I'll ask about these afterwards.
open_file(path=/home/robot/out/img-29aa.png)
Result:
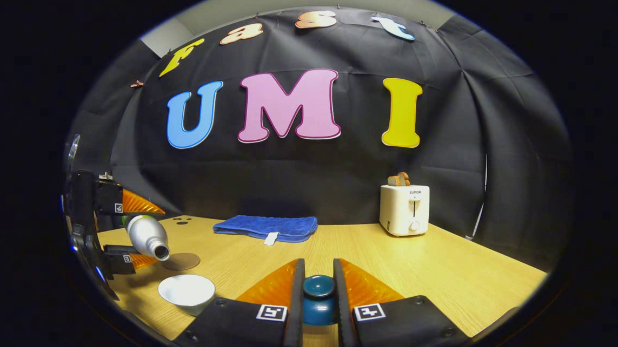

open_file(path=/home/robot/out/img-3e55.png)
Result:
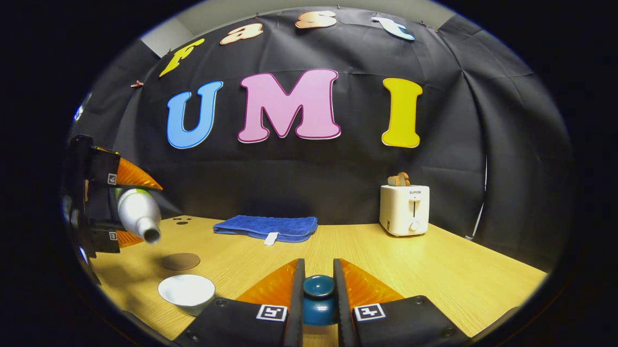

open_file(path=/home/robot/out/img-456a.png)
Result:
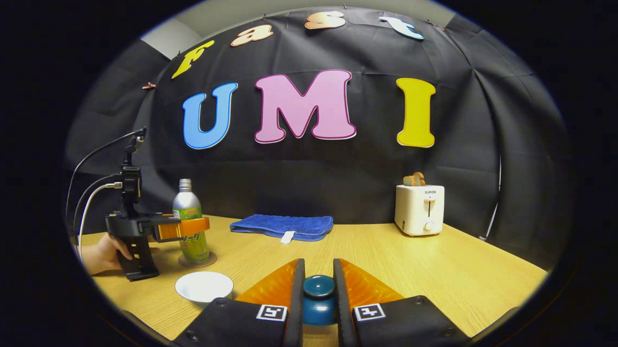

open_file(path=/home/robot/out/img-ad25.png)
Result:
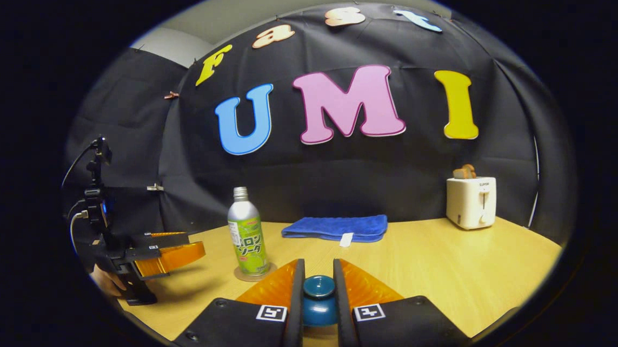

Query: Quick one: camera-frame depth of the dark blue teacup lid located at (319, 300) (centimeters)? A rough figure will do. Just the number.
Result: 8
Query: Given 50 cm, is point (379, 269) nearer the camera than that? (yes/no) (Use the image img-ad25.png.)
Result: Yes.
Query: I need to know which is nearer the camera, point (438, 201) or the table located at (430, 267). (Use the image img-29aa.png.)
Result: table located at (430, 267)
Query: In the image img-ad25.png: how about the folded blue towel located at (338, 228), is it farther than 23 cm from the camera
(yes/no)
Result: Yes.
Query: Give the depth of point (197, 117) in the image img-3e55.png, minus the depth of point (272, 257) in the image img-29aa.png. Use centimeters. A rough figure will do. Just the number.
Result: 22
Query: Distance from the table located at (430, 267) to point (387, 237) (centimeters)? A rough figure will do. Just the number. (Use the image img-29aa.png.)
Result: 23
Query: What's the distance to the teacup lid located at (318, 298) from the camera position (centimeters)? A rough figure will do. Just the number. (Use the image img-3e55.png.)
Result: 9
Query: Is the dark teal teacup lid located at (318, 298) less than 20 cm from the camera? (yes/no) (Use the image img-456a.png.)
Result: Yes.
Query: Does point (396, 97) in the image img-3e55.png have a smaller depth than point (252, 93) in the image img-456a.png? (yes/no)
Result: Yes.
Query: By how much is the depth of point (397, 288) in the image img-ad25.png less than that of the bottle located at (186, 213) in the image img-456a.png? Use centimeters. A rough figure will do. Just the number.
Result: 8
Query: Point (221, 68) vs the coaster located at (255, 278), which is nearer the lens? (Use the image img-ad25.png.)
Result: coaster located at (255, 278)
